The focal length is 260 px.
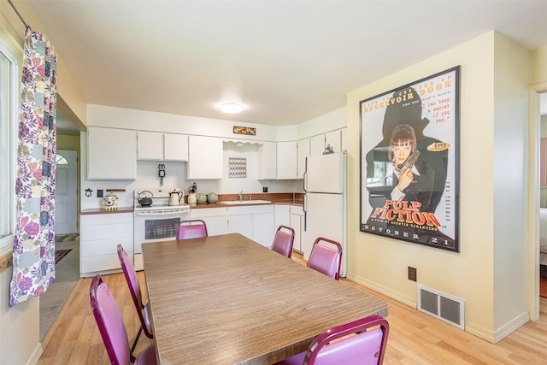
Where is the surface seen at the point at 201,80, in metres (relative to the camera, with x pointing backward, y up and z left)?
(-2.88, 1.13, 0.80)

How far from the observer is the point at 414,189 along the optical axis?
8.12 feet

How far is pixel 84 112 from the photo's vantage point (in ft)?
11.7

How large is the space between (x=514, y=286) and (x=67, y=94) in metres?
4.50

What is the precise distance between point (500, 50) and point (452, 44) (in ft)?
1.11

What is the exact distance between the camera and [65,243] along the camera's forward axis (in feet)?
16.6

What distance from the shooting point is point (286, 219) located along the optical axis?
15.5 feet

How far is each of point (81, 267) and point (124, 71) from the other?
258cm

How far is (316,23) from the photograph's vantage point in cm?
186

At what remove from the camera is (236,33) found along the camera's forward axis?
2.00 metres

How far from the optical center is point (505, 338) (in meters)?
2.05

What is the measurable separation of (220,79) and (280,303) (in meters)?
2.43

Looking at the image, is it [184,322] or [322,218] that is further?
[322,218]

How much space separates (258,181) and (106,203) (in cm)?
265

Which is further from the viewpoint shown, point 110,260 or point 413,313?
point 110,260

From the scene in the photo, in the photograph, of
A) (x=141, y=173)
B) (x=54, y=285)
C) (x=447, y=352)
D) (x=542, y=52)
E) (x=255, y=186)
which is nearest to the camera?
(x=447, y=352)

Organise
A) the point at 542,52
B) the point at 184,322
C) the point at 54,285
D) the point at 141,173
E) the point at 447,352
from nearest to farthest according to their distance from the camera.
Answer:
the point at 184,322
the point at 447,352
the point at 542,52
the point at 54,285
the point at 141,173

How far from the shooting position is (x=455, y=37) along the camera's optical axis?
6.76 feet

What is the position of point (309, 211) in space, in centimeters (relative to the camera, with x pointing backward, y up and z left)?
(-387, -43, -54)

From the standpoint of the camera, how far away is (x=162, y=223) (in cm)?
388

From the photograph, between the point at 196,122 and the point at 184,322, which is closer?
the point at 184,322

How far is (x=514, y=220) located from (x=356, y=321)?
222 cm

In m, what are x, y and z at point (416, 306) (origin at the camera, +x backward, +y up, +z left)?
(-2.52, -1.20, -1.39)
